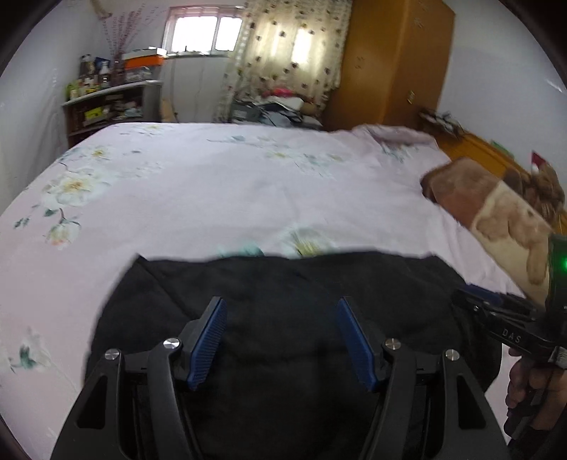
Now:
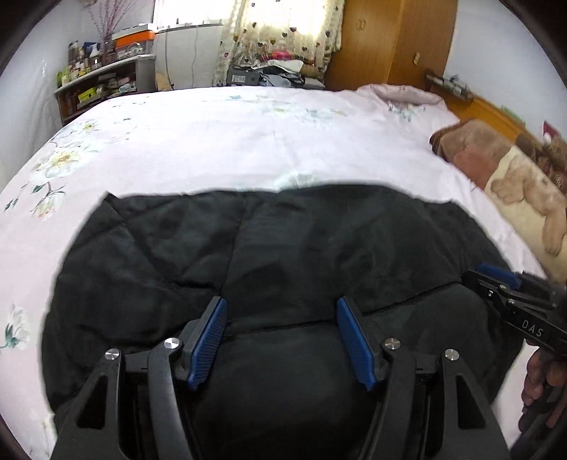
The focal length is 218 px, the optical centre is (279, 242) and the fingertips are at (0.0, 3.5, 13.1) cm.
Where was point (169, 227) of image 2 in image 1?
[197, 287]
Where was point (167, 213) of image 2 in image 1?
[195, 278]
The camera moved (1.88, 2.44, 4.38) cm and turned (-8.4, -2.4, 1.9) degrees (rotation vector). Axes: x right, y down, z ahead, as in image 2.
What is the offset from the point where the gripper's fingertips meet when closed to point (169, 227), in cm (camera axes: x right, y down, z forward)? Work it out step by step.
In image 1: (197, 287)
Lens distortion: too large to triangulate
Depth by eye ≈ 15.1 cm
Right of the camera ≈ -8.4 cm
Down from the camera ≈ -1.2 cm
Offset = (right, down, depth) - fingertips = (-8.4, -1.2, 15.1) - (0.0, 3.5, 13.1) = (-8.4, -4.7, 2.0) cm
Between the fingers? no
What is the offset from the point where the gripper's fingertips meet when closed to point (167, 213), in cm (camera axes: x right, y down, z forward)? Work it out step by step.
In image 1: (195, 278)
Lens distortion: too large to triangulate
Depth by eye ≈ 15.7 cm
Right of the camera ≈ -8.9 cm
Down from the camera ≈ -2.3 cm
Offset = (right, down, depth) - fingertips = (-8.9, -2.3, 15.7) - (0.0, 3.5, 13.1) = (-8.9, -5.8, 2.6) cm
Between the fingers? no
